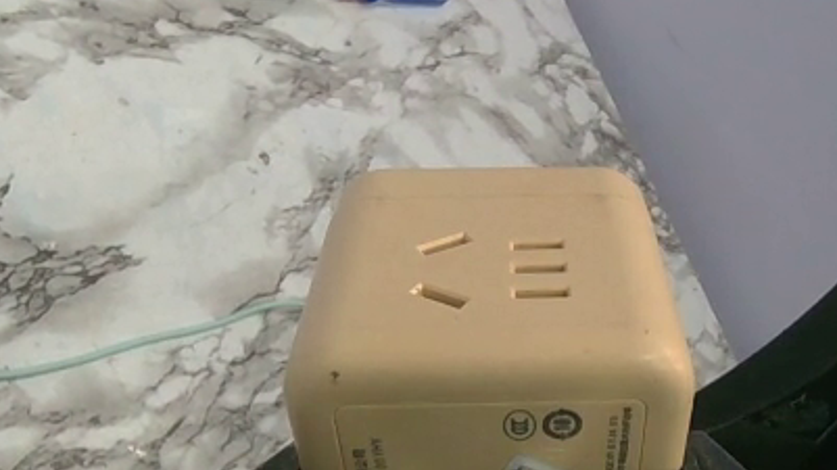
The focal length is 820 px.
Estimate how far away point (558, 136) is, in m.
0.70
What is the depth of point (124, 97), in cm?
38.3
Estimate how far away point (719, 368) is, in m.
0.79
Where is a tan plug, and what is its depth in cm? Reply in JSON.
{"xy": [489, 383], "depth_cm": 10.7}
